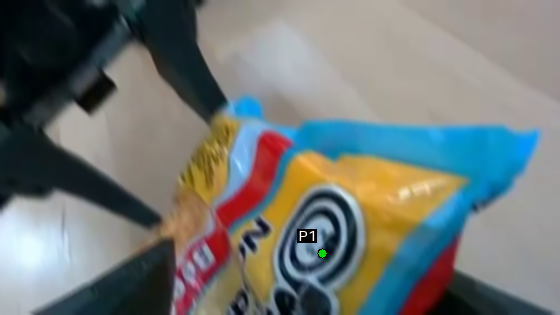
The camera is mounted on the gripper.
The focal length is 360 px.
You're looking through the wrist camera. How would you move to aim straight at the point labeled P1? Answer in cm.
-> Right 0.9 centimeters, up 1.7 centimeters
